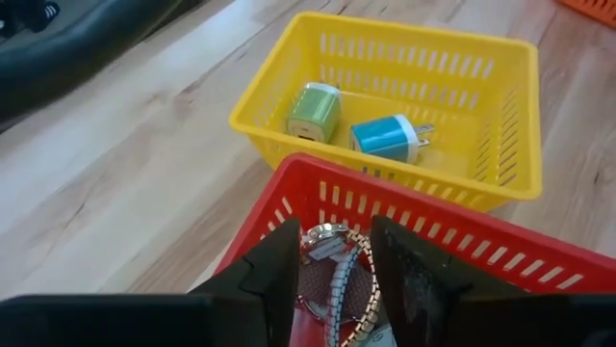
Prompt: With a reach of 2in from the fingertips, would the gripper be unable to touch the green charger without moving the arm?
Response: Yes

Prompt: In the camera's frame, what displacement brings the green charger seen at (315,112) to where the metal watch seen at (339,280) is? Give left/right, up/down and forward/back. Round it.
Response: 0in to the right, 3in down and 3in back

